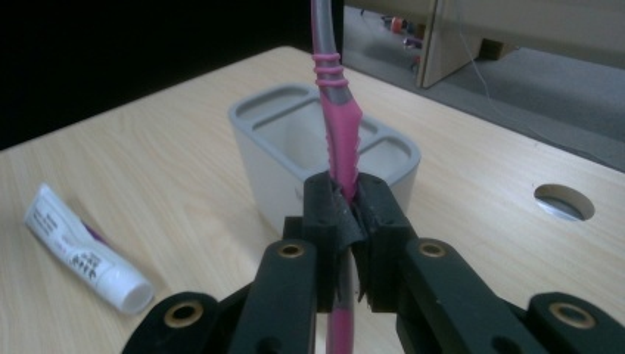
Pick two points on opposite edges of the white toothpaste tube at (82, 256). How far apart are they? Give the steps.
Real size ≈ 3.5 cm
Edge pixels: (71, 269), (99, 238)
Apparent size = √((99 - 71)² + (269 - 238)²) = 42 px
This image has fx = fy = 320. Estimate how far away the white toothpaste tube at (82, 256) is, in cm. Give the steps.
Depth = focal length × real size / apparent size = 320 × 3.5 / 42 = 26.7 cm
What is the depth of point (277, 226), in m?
0.296
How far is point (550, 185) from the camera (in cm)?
33.1
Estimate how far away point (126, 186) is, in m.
0.369
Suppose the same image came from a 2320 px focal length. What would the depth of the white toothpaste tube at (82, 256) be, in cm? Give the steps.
Depth = focal length × real size / apparent size = 2320 × 3.5 / 42 = 193.3 cm
